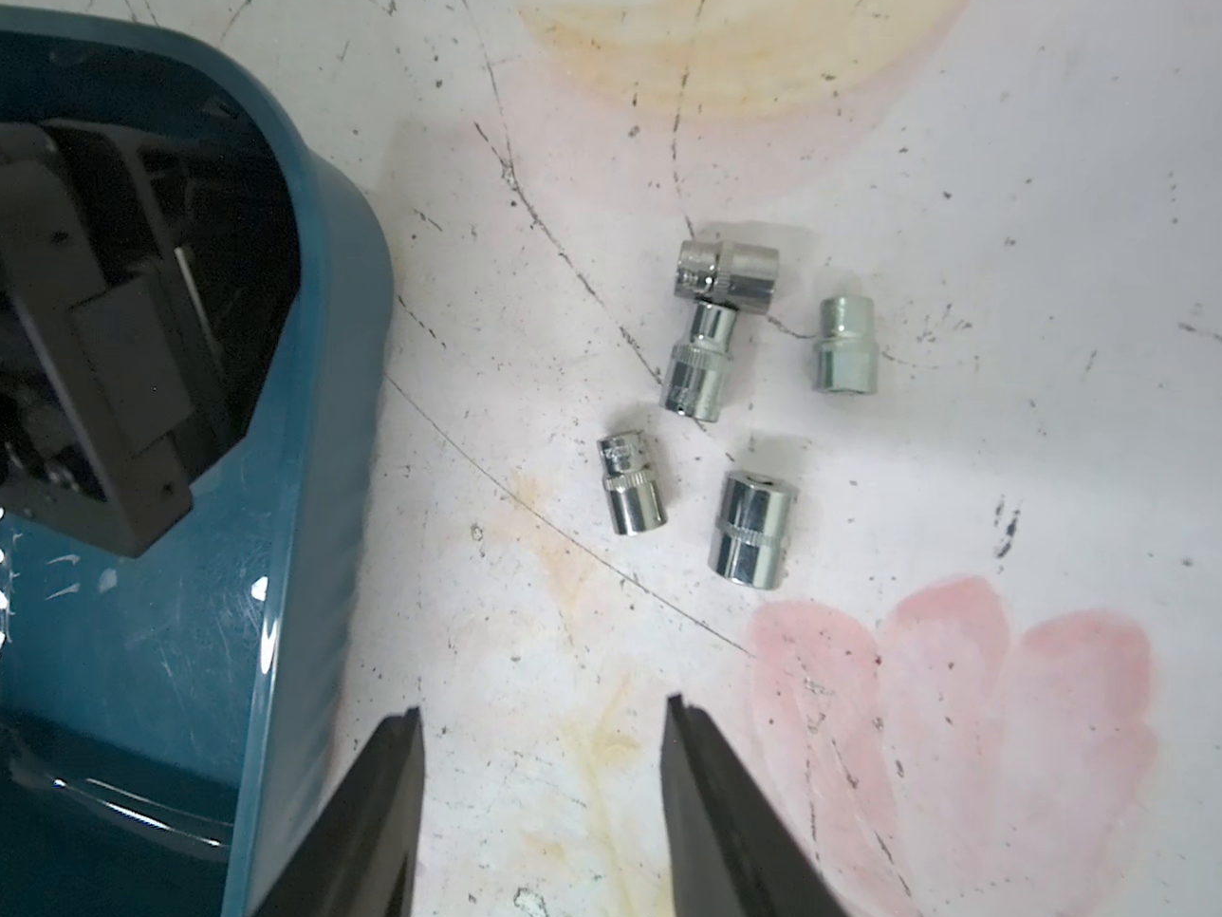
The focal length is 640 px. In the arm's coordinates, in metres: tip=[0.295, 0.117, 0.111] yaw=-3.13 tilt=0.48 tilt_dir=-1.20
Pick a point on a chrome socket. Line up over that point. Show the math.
Chrome socket: pixel (630, 481)
Spot straight below the gripper: (598, 560)
Offset right in the image ~ 0.010 m
Offset up in the image ~ 0.025 m
Image right, in the arm's axes = (cos(yaw), sin(yaw)) = (cos(-3.13), sin(-3.13)) = (-1.000, -0.012)
Image up, in the arm's axes = (-sin(yaw), cos(yaw)) = (0.012, -1.000)
Move = offset right * image right + offset up * image up = 0.010 * (-1.000, -0.012) + 0.025 * (0.012, -1.000) = (-0.010, -0.025) m
Target = tip + move = (0.295, 0.117) + (-0.010, -0.025) = (0.285, 0.092) m
Length of the move = sqrt((-0.010)**2 + (-0.025)**2) = 0.027 m
Already lined up (within 0.02 m)? 0.027 >= 0.02, so no
